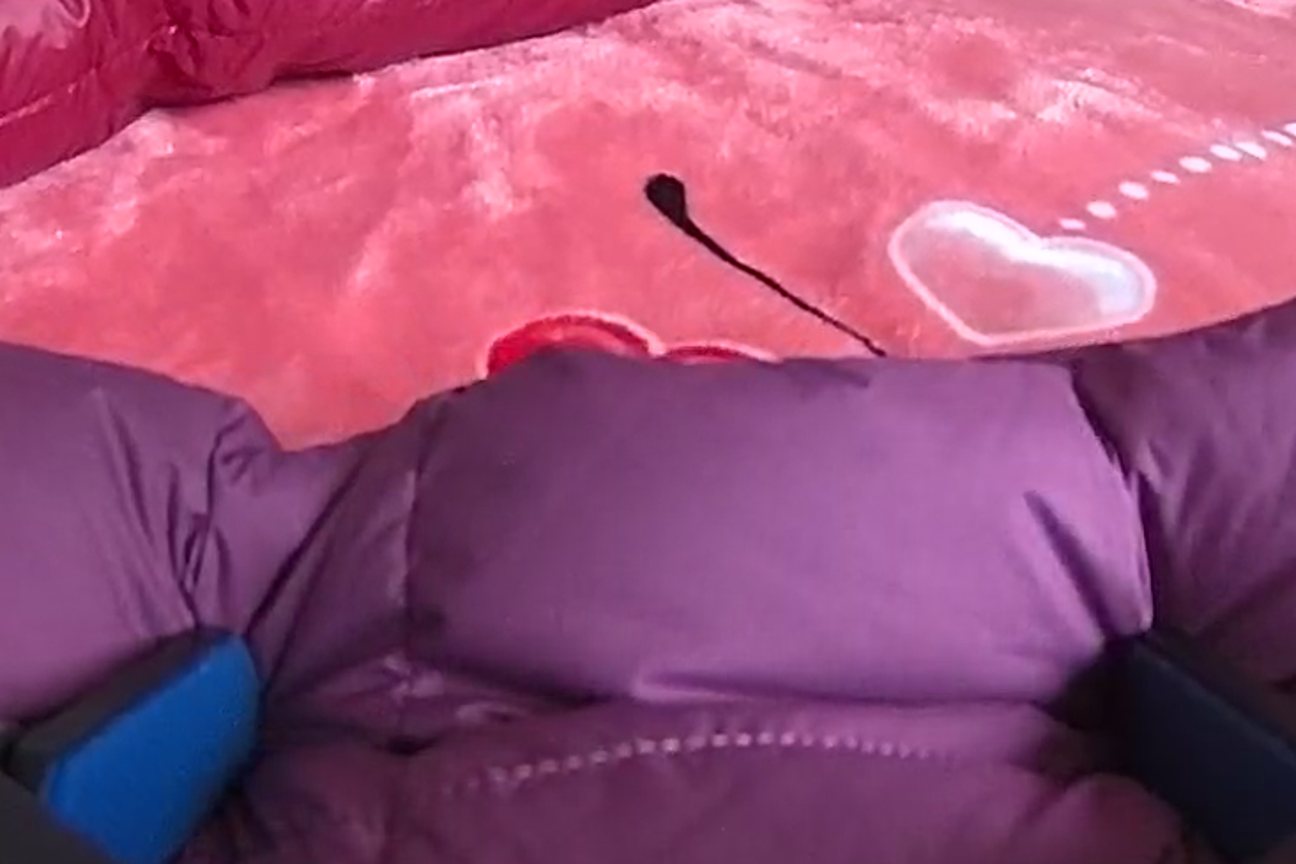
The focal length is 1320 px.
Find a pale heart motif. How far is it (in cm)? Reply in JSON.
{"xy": [987, 276], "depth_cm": 27.9}
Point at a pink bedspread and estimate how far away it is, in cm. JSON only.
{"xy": [1097, 60], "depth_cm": 40.5}
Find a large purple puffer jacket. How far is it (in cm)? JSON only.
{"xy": [663, 691], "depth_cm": 12.3}
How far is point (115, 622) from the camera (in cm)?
12.2
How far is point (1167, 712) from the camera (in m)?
0.117
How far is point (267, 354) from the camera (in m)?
0.233
